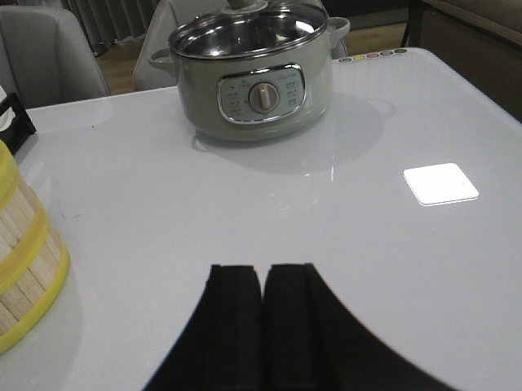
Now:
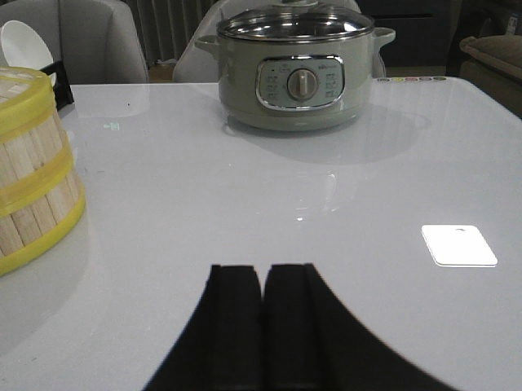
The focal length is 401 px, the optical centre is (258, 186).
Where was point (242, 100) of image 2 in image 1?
[207, 117]
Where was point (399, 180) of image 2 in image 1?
[370, 183]
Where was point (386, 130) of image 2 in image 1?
[353, 124]
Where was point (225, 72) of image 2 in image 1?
[185, 90]
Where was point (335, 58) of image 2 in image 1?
[293, 66]
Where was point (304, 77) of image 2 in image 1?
[265, 91]
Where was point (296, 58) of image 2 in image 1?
[254, 72]
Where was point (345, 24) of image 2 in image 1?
[299, 21]
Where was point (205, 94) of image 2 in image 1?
[169, 103]
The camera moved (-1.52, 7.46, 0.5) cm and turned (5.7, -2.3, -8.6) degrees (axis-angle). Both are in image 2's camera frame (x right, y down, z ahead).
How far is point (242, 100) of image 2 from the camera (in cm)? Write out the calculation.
Same point in image 1: (207, 117)
Lens distortion: small
With the camera's turn undone = (207, 117) rotated by (-5.7, 2.3, 8.6) degrees = (232, 152)
Parallax in y = 152 - 100 = 52 px
Pixels from centre = 152 - 186 = -34 px
Depth = (focal length * move down - pixels from centre * move ahead) / parallax = (401 * 7.46 - (-34) * 0.5) / 52 = (2991.46 - (-17)) / 52 = 3008.46 / 52 = 57.9 cm
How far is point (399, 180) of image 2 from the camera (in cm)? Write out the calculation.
Same point in image 1: (370, 183)
Lens distortion: small
With the camera's turn undone = (370, 183) rotated by (-5.7, 2.3, 8.6) degrees = (384, 241)
Parallax in y = 241 - 180 = 61 px
Pixels from centre = 241 - 186 = 55 px
Depth = (focal length * move down - pixels from centre * move ahead) / parallax = (401 * 7.46 - 55 * 0.5) / 61 = (2991.46 - 27.5) / 61 = 2963.96 / 61 = 48.6 cm
